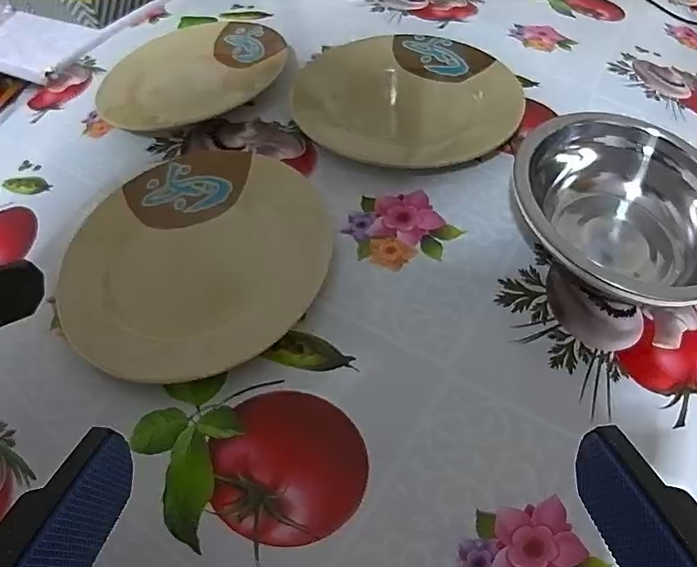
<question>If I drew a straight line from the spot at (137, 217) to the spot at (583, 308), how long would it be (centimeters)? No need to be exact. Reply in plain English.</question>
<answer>A string stretched from the spot at (137, 217) to the spot at (583, 308) would measure 24 cm.</answer>
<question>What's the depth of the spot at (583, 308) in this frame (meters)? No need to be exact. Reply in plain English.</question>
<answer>The camera is separated from the spot at (583, 308) by 0.24 m.</answer>
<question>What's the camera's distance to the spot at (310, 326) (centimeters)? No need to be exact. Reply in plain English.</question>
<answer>The spot at (310, 326) has a depth from the camera of 24 cm.</answer>
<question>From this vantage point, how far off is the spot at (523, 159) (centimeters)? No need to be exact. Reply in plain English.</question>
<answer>From the lens, the spot at (523, 159) is about 25 cm away.</answer>
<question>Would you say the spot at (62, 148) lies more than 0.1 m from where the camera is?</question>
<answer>Yes</answer>
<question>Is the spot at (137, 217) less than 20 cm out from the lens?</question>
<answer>No</answer>
